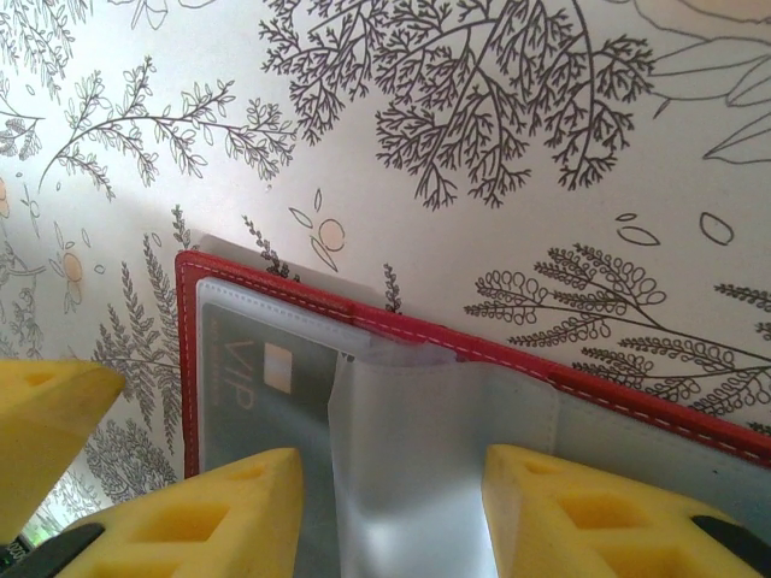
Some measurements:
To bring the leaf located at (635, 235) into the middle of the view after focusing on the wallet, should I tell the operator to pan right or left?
Right.
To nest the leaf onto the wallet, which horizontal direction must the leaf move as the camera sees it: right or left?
Left.
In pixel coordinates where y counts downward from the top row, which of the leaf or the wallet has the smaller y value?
The leaf.
